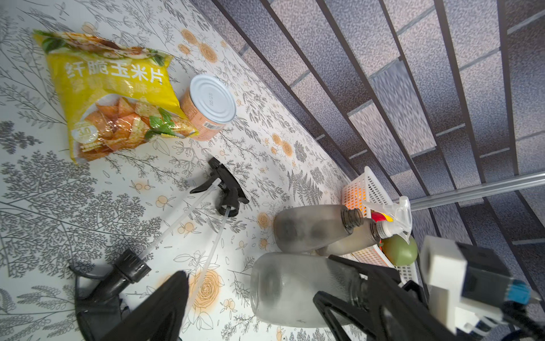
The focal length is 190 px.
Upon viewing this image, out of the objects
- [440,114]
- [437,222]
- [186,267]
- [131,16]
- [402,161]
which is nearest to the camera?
[186,267]

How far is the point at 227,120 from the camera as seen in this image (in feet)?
0.946

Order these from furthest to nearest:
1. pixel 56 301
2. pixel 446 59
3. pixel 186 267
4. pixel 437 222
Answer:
pixel 437 222, pixel 446 59, pixel 186 267, pixel 56 301

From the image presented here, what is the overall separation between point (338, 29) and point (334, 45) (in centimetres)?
3.2

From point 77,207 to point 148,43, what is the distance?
24.7cm

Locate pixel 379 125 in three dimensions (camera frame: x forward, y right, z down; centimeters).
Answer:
(61.7, 33.5, -13.2)

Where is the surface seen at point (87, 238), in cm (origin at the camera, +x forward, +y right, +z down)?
(18.4, -18.1, 6.2)

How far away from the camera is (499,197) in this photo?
2.307 ft

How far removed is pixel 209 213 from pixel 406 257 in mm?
570

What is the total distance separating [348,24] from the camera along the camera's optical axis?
432mm

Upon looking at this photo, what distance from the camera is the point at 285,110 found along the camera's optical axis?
55.3 centimetres

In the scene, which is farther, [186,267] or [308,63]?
[308,63]

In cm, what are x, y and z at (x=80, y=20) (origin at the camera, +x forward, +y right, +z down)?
(23.9, -24.4, -17.4)

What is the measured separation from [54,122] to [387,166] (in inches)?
33.92

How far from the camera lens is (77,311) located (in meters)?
0.156

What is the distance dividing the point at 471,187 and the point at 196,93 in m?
1.025

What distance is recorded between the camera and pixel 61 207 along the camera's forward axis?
0.178 meters

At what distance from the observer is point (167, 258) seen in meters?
0.226

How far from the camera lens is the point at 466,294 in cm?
13.8

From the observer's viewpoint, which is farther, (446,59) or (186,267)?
(446,59)

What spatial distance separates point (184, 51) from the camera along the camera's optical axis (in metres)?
0.348

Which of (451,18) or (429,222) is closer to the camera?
(451,18)

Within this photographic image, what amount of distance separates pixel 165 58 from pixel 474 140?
0.858m
